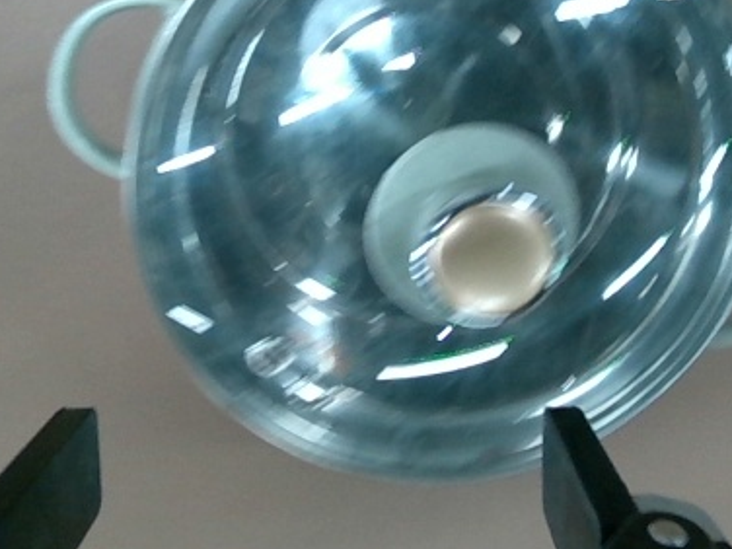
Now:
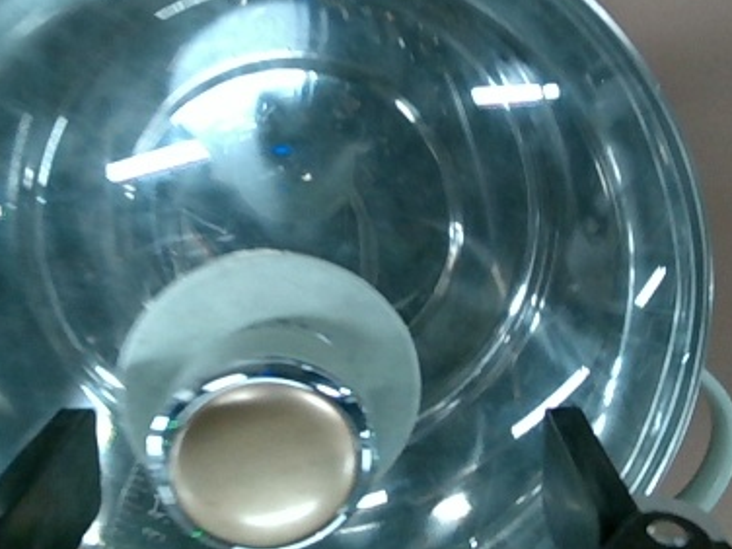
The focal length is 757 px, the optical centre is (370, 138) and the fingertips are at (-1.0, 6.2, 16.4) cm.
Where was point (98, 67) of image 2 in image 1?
[286, 27]
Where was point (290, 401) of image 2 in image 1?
[500, 219]
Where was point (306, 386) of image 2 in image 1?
[510, 207]
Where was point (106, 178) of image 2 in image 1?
[307, 106]
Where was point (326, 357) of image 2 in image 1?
[517, 189]
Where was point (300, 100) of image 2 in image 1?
[430, 33]
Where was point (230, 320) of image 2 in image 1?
[446, 175]
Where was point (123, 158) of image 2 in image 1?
[314, 90]
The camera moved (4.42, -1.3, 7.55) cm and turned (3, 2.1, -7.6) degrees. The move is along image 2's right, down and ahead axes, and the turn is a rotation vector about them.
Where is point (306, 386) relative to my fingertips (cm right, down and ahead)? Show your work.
Same point in image 1: (510, 207)
Lens distortion: small
With the camera's turn undone = (510, 207) rotated by (-3, -2.1, 7.6) degrees = (469, 263)
Shift in x = 469 - 306 = 163 px
Pixels from centre = 469 - 370 = 99 px
Depth = (focal length · move right - pixels from centre · move ahead) / shift = (757 · 4.42 - 99 · 7.55) / 163 = (3345.94 - 747.45) / 163 = 2598.49 / 163 = 15.9 cm
Right of the camera = (x - centre x) · depth / focal length = (306 - 370) · 15.9 / 757 = -1.3 cm
Down from the camera = (y - centre y) · depth / focal length = (386 - 138) · 15.9 / 757 = 5.2 cm
Offset = (right, down, depth) - fingertips = (-1.3, 5.2, 15.9) - (-1.0, 6.2, 16.4) = (-0.3, -1.0, -0.5) cm
Would closing now pinch that exact spot? maybe
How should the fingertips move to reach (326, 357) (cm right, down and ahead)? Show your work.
Same point in image 1: (517, 189)
Lens distortion: small
With the camera's turn undone = (517, 189) rotated by (-3, -2.1, 7.6) degrees = (479, 246)
Shift in x = 479 - 326 = 153 px
Pixels from centre = 479 - 370 = 109 px
Depth = (focal length · move right - pixels from centre · move ahead) / shift = (757 · 4.42 - 109 · 7.55) / 153 = (3345.94 - 822.95) / 153 = 2522.99 / 153 = 16.5 cm
Right of the camera = (x - centre x) · depth / focal length = (326 - 370) · 16.5 / 757 = -1.0 cm
Down from the camera = (y - centre y) · depth / focal length = (357 - 138) · 16.5 / 757 = 4.8 cm
Offset = (right, down, depth) - fingertips = (-1.0, 4.8, 16.5) - (-1.0, 6.2, 16.4) = (0.0, -1.4, 0.1) cm
Would closing now pinch that exact spot? maybe
